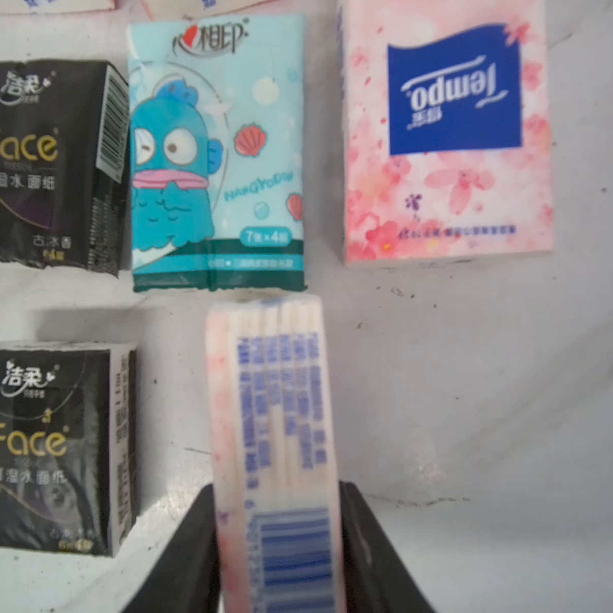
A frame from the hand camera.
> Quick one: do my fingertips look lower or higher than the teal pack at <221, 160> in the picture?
lower
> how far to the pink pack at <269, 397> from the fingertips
0.042 meters
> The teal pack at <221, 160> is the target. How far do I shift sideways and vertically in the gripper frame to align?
left 0.017 meters and up 0.079 meters
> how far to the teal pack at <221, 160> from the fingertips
0.090 meters
